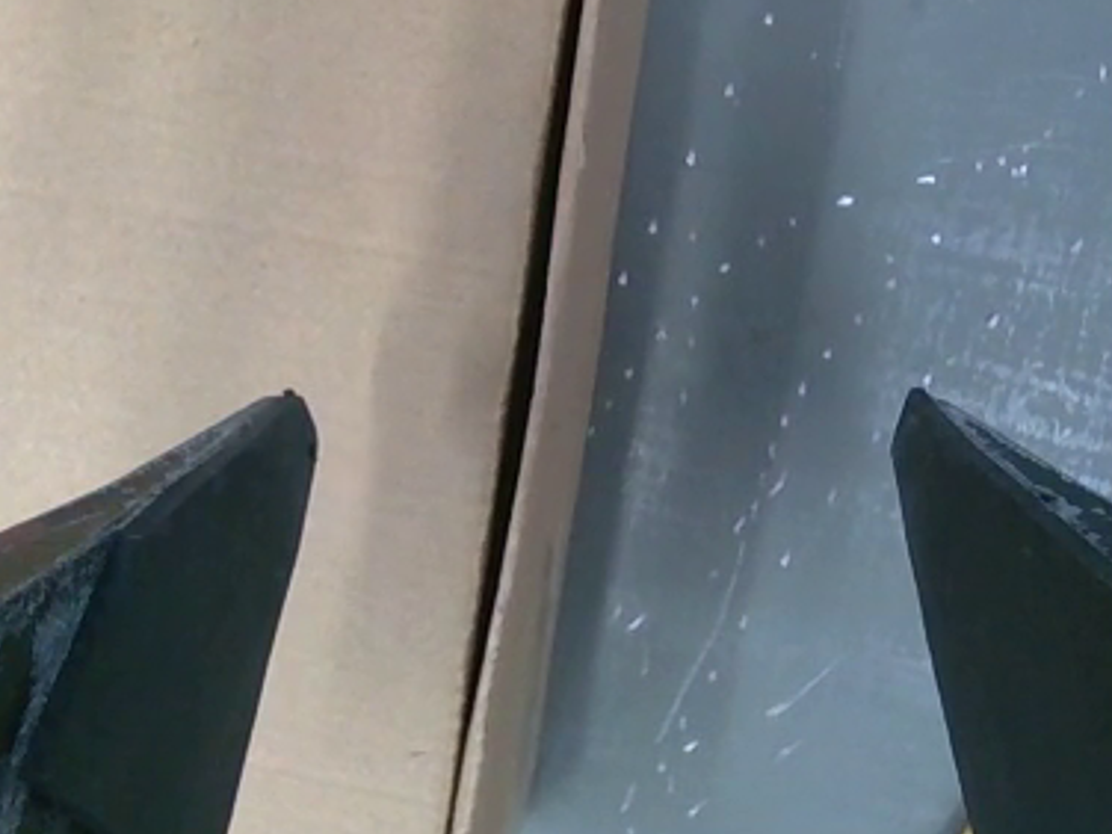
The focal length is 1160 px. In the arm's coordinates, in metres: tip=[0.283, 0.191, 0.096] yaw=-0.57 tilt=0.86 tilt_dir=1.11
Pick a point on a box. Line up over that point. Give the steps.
Box: pixel (119, 113)
Spot straight below the gripper: (661, 363)
Offset right in the picture ≈ -0.079 m
Offset up in the picture ≈ 0.043 m
Picture right, in the arm's axes = (cos(yaw), sin(yaw)) = (cos(-0.57), sin(-0.57)) = (0.842, -0.540)
Picture up, in the arm's axes = (-sin(yaw), cos(yaw)) = (0.540, 0.842)
Move = offset right · picture right + offset up · picture up = -0.079 · (0.842, -0.540) + 0.043 · (0.540, 0.842) = (-0.043, 0.079) m
New position = tip + move = (0.283, 0.191) + (-0.043, 0.079) = (0.240, 0.270) m
Distance to move = √((-0.043)² + 0.079²) = 0.090 m
Already lined up (within 0.02 m)? 0.090 ≥ 0.02, so no
